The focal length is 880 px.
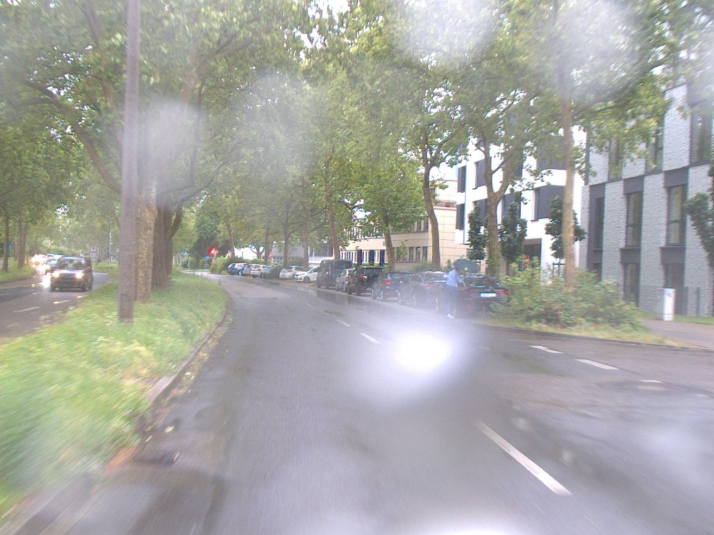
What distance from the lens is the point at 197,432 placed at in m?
8.21

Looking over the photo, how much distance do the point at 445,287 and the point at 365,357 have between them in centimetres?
1368

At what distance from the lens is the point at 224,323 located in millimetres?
23368

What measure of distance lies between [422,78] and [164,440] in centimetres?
3308

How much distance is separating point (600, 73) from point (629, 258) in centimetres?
2024

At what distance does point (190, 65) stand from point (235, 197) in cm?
5868

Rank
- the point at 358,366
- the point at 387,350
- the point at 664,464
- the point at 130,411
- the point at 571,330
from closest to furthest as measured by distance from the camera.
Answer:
the point at 664,464 → the point at 130,411 → the point at 358,366 → the point at 387,350 → the point at 571,330

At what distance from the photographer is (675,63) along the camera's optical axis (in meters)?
23.5

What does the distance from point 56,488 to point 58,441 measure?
638 mm

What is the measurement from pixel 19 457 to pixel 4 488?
276 millimetres

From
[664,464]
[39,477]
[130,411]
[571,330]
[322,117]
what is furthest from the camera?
[322,117]

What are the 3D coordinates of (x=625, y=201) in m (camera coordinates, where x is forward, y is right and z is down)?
(47.07, 14.32, -3.38)

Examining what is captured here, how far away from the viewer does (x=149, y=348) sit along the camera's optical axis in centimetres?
1238

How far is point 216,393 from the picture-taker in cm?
1066

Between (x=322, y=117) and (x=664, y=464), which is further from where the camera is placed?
(x=322, y=117)

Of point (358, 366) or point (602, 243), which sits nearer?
point (358, 366)

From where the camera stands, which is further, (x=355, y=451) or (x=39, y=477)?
(x=355, y=451)

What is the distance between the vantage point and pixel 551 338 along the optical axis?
20.4 meters

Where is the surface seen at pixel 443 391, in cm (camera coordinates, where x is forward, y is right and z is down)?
(1088, 107, 146)

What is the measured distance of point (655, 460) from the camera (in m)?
7.29

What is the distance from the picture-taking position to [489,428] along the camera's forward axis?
871 cm

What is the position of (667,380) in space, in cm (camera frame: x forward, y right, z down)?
(1276, 447, 156)

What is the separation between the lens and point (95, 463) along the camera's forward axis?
20.8ft
